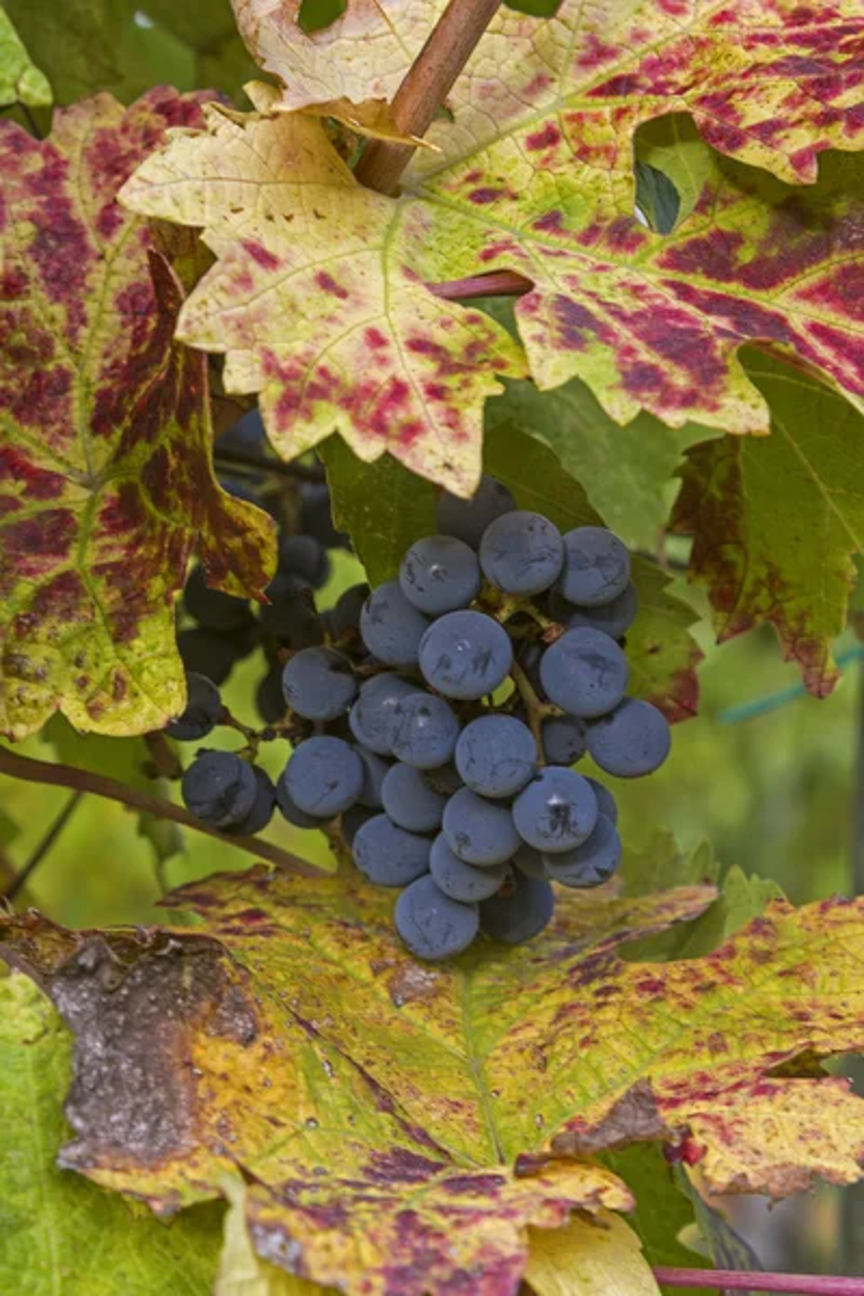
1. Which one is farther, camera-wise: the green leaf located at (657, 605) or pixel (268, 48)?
the green leaf located at (657, 605)
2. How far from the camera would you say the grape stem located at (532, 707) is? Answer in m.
roughly 0.376 m
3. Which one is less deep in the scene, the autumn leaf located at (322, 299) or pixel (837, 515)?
the autumn leaf located at (322, 299)
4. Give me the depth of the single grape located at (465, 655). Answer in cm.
roughly 35.9 cm
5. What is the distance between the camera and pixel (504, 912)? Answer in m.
roughly 0.396 m
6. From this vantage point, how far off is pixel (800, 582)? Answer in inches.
roughly 16.4 in
